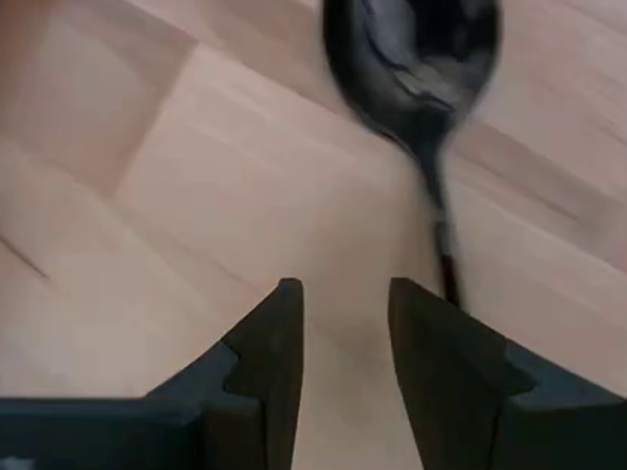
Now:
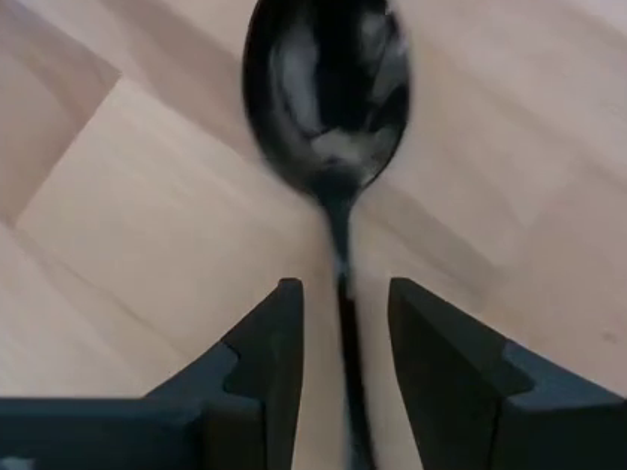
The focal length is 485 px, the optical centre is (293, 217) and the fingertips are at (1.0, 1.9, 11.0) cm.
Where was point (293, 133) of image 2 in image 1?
[378, 76]
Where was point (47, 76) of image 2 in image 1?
[126, 52]
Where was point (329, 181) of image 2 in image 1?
[418, 124]
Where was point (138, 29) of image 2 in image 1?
out of view
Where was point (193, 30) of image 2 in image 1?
out of view
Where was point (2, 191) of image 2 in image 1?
[98, 167]
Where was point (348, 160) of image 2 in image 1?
[437, 98]
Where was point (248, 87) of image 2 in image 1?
[327, 33]
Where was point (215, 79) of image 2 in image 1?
[291, 36]
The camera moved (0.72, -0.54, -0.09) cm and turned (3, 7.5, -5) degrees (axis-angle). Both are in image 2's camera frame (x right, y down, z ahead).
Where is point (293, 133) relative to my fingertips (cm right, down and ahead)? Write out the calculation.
In image 1: (378, 76)
Lens distortion: small
Without the rotation = (378, 76) rotated by (-3, -7.5, 5) degrees = (324, 110)
Disparity in x = 324 − 293 = 31 px
Pixels from centre = 324 − 293 = 31 px
Depth = (focal length × move right − pixels from centre × move ahead) / disparity = (485 × 0.72 − 31 × (-0.09)) / 31 = (349.2 − (-2.79)) / 31 = 351.99 / 31 = 11.4 cm
Right of the camera = (x − centre x) × depth / focal length = (293 − 293) × 11.4 / 485 = 0.0 cm
Down from the camera = (y − centre y) × depth / focal length = (133 − 217) × 11.4 / 485 = -2.0 cm
Offset = (right, down, depth) − fingertips = (0.0, -2.0, 11.4) − (1.0, 1.9, 11.0) = (-1.0, -3.9, 0.4) cm
Would closing now pinch that exact spot? no
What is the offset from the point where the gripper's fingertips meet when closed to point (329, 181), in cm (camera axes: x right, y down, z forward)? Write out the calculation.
In image 1: (418, 124)
Lens distortion: small
Without the rotation = (418, 124) rotated by (-3, -7.5, 5) degrees = (358, 160)
Disparity in x = 358 − 329 = 29 px
Pixels from centre = 358 − 293 = 65 px
Depth = (focal length × move right − pixels from centre × move ahead) / disparity = (485 × 0.72 − 65 × (-0.09)) / 29 = (349.2 − (-5.85)) / 29 = 355.05 / 29 = 12.2 cm
Right of the camera = (x − centre x) × depth / focal length = (329 − 293) × 12.2 / 485 = 0.9 cm
Down from the camera = (y − centre y) × depth / focal length = (181 − 217) × 12.2 / 485 = -0.9 cm
Offset = (right, down, depth) − fingertips = (0.9, -0.9, 12.2) − (1.0, 1.9, 11.0) = (-0.1, -2.8, 1.2) cm
Would closing now pinch that exact spot? no
